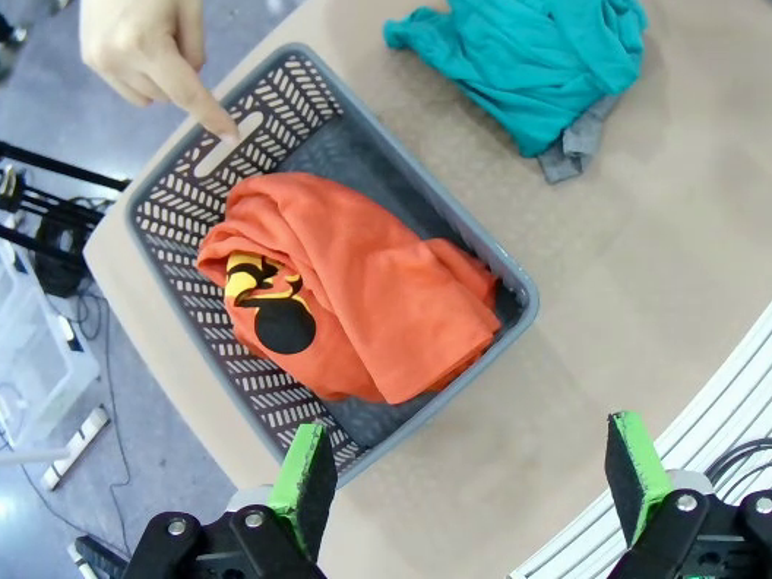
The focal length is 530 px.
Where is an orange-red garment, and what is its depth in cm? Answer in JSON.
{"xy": [348, 288], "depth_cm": 39.4}
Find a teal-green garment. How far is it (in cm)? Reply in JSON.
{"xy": [544, 44], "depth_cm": 44.9}
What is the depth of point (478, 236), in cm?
36.3
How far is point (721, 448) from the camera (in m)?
0.556
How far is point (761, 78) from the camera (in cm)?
47.7
